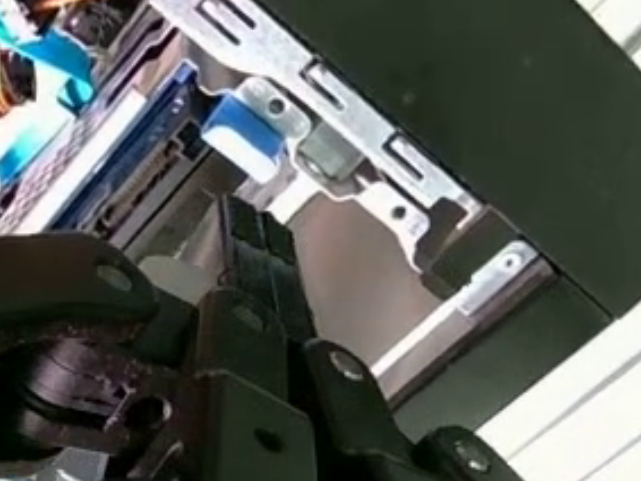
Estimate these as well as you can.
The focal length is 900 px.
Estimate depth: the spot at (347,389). 4.9 inches
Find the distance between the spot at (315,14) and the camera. 6.4 inches
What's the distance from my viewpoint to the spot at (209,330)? 4.5 inches
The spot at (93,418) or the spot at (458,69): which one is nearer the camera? the spot at (93,418)
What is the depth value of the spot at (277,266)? 5.9 inches
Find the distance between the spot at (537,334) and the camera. 7.8 inches
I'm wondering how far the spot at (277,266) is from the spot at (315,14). 1.8 inches
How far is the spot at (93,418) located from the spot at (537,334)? 4.6 inches
